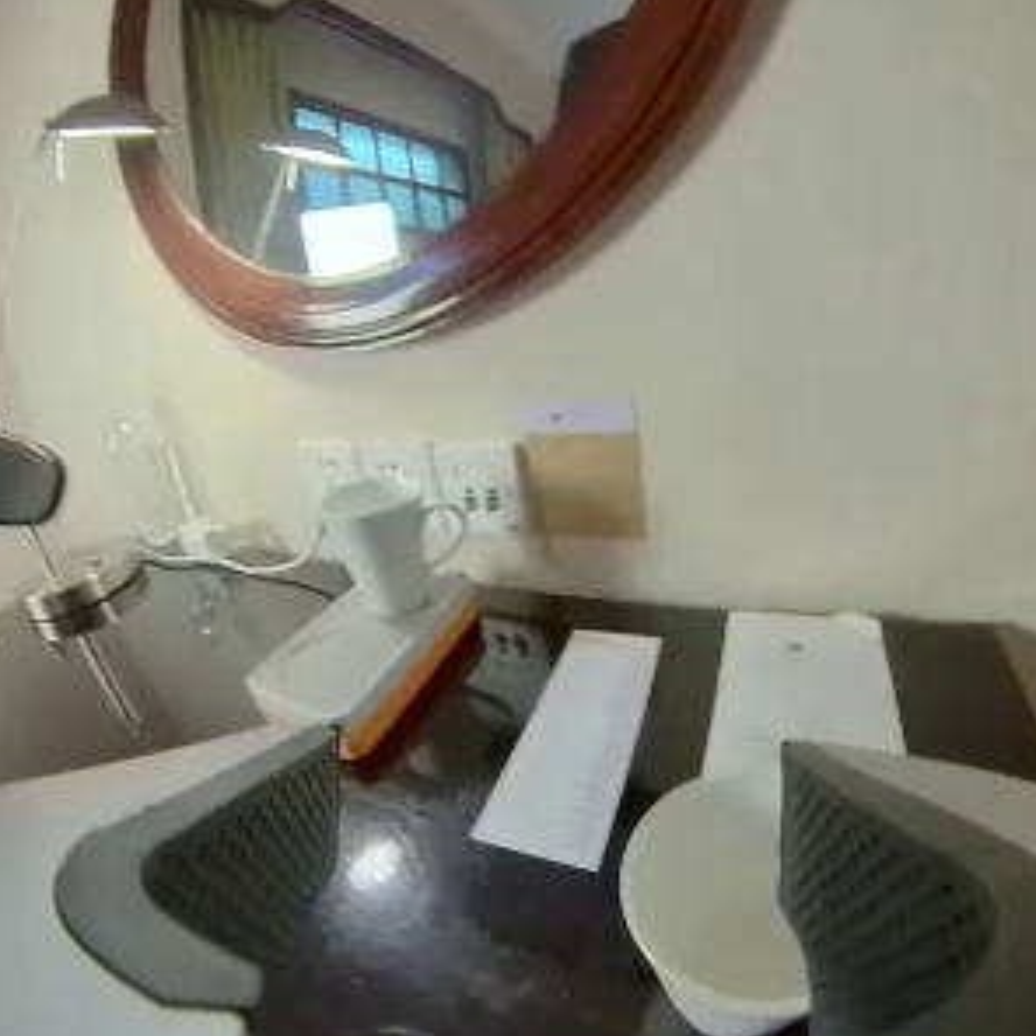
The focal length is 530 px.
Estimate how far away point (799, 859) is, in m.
0.074
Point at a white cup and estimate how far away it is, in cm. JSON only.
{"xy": [372, 519], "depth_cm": 36.1}
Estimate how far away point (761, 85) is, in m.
0.296
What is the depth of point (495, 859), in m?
0.241
